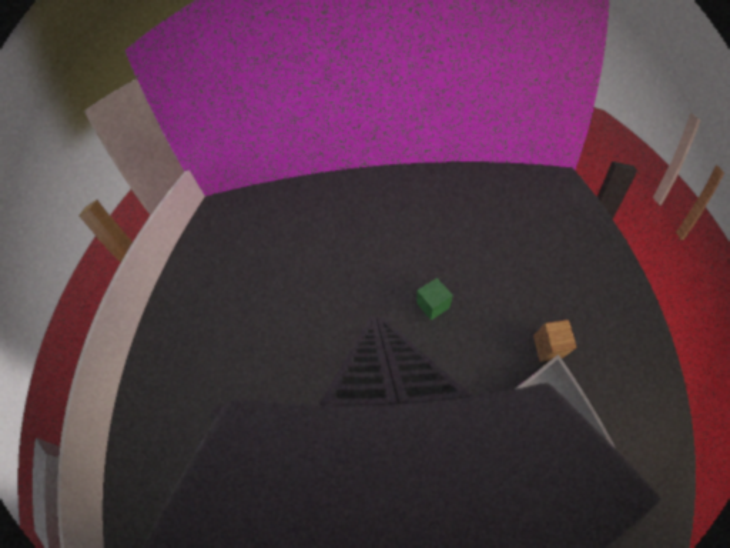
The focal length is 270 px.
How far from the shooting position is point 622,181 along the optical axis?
1056 millimetres

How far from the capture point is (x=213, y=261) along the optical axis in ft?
1.75

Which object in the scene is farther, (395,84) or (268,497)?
(395,84)

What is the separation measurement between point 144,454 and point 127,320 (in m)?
0.30

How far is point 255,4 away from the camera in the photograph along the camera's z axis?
309 mm

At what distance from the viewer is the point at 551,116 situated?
0.47 metres

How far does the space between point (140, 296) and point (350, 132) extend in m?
0.65

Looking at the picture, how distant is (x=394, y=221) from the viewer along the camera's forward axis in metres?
0.52

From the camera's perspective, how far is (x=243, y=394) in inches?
13.73

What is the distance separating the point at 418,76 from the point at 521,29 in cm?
27.1

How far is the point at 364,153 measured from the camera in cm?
62.9

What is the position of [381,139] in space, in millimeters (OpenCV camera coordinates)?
(40, -330, 594)

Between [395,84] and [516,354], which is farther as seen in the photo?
[395,84]

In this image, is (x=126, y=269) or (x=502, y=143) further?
(x=502, y=143)

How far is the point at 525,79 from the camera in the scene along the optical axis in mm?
416

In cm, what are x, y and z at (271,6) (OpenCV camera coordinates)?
(-18.9, -54.1, 31.8)

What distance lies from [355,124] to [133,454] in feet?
2.80
